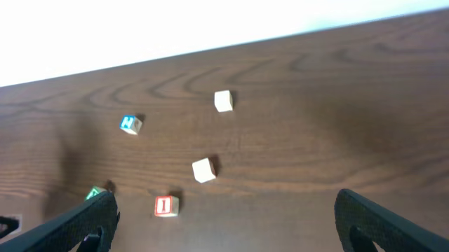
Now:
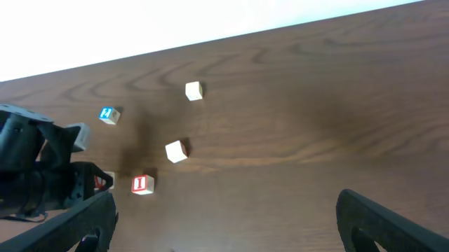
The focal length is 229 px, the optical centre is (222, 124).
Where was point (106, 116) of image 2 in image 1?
[128, 126]
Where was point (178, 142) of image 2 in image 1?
[206, 160]
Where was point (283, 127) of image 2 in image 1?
[328, 148]
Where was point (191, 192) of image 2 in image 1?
[220, 218]
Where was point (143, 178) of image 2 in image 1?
[167, 200]
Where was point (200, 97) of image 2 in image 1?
[230, 108]
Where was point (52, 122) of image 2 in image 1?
moved
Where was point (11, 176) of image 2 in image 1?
moved
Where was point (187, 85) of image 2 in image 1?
[216, 93]
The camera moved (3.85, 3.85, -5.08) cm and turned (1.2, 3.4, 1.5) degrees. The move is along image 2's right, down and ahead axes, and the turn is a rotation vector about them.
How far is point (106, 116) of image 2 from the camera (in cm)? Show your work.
In image 1: (128, 126)
Lens distortion: small
With the camera's turn undone = (128, 126) rotated by (-1.2, -3.4, -1.5) degrees = (112, 134)
Parallax in y = 134 - 116 = 18 px
Pixels from centre = 134 - 124 = 10 px
Depth = (focal length · move down - pixels from centre · move ahead) / parallax = (229 · 3.85 - 10 · (-5.08)) / 18 = (881.65 - (-50.8)) / 18 = 932.45 / 18 = 51.8 cm
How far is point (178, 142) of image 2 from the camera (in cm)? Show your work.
In image 1: (206, 160)
Lens distortion: small
With the camera's turn undone = (206, 160) rotated by (-1.2, -3.4, -1.5) degrees = (193, 166)
Parallax in y = 166 - 142 = 24 px
Pixels from centre = 166 - 124 = 42 px
Depth = (focal length · move down - pixels from centre · move ahead) / parallax = (229 · 3.85 - 42 · (-5.08)) / 24 = (881.65 - (-213.36)) / 24 = 1095.01 / 24 = 45.6 cm
